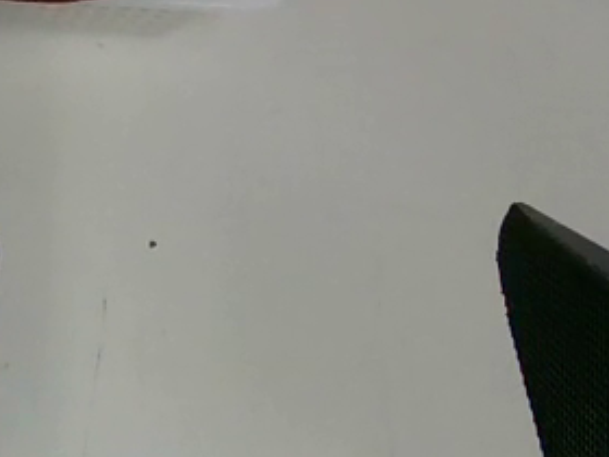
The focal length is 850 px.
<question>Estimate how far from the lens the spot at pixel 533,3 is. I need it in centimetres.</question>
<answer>approximately 65.0 centimetres</answer>
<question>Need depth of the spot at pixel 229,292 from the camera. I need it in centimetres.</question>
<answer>approximately 47.8 centimetres</answer>
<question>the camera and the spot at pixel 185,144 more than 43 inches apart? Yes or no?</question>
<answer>no</answer>
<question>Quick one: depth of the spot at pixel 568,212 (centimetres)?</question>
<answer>approximately 60.6 centimetres</answer>
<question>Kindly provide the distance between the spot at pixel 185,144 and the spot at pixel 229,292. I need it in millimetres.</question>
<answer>approximately 89 millimetres</answer>
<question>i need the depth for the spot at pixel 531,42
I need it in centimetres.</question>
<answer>approximately 63.8 centimetres</answer>
